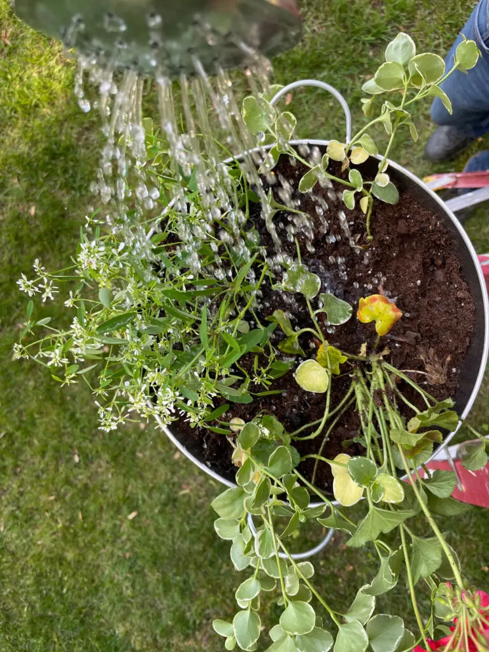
Q: I want to know how far the green leaf near (377, 524) is from the camera. Use mm. Roughly is fine.
A: approximately 704 mm
Q: how far away is pixel (296, 225) from the camera in this shot
Use mm. Roughly is fine.
A: approximately 922 mm
Q: Could you check which is nearer to the camera, the plant stem near (433, 522) or the dark shoe?
A: the plant stem
Q: What's the camera depth reading for pixel (83, 155) in mm? Roughly is fine.
A: approximately 1402 mm
Q: Would you say pixel (176, 507) or pixel (366, 479) is farther from the camera?
A: pixel (176, 507)
Q: Measure the green leaf near (377, 524) to the plant stem near (433, 522), straight line. Use mm. Roughly is fine.
A: approximately 57 mm
